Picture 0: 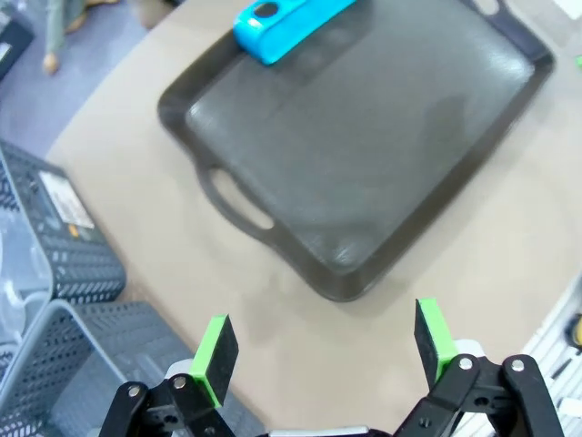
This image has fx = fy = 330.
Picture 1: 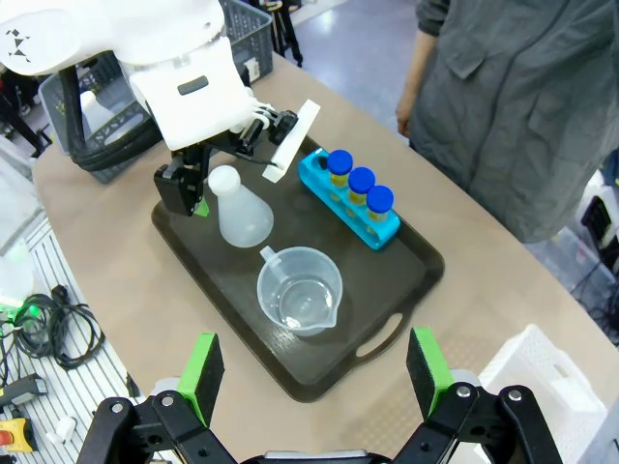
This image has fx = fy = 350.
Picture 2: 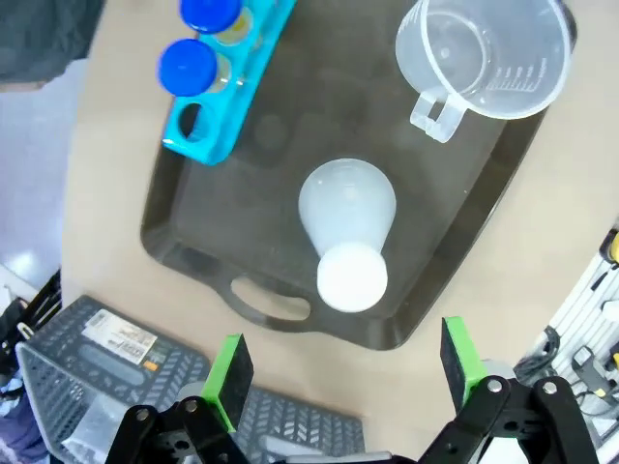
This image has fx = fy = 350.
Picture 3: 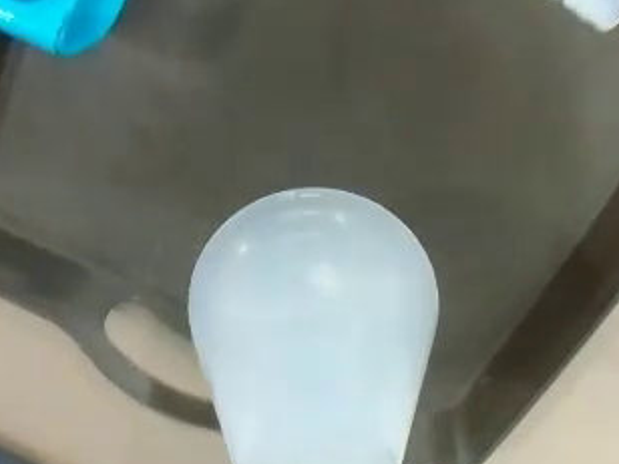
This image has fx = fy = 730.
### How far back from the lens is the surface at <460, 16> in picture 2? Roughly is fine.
24 cm

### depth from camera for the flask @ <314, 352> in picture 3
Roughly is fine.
17 cm

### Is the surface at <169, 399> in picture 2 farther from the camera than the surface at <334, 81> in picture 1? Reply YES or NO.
NO

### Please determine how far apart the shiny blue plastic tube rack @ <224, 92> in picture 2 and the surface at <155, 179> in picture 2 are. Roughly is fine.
11 cm

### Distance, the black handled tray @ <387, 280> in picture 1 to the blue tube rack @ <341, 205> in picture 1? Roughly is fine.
13 cm

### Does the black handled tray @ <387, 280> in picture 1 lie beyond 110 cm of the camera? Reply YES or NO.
NO

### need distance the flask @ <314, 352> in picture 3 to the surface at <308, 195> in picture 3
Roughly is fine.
7 cm

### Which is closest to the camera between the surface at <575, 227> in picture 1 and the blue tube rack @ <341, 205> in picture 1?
The blue tube rack @ <341, 205> in picture 1

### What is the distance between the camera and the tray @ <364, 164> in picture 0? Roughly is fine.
31 cm

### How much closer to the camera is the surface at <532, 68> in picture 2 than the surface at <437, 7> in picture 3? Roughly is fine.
9 cm

